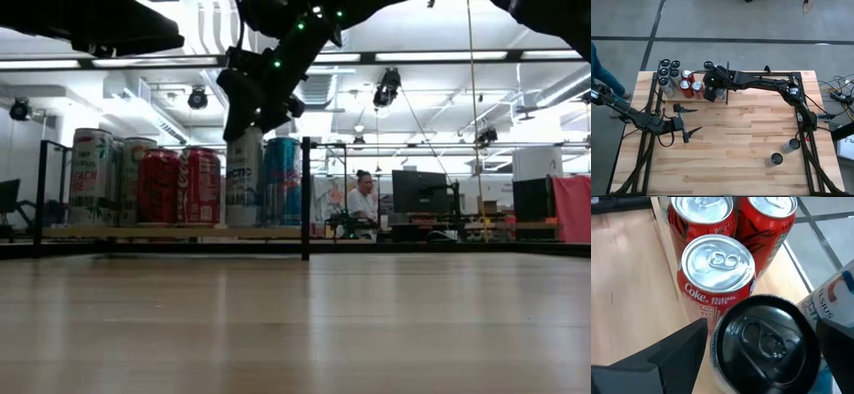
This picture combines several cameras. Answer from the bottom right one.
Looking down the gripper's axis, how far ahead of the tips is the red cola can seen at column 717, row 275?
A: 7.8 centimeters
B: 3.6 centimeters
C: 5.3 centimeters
B: 3.6 centimeters
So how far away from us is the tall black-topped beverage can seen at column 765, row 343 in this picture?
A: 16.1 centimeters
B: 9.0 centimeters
B: 9.0 centimeters
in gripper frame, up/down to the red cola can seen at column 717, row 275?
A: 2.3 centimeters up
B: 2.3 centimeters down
A: 2.3 centimeters up
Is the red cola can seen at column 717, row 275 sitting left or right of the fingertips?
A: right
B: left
B: left
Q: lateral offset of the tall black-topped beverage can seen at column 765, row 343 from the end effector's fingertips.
0.2 centimeters left.
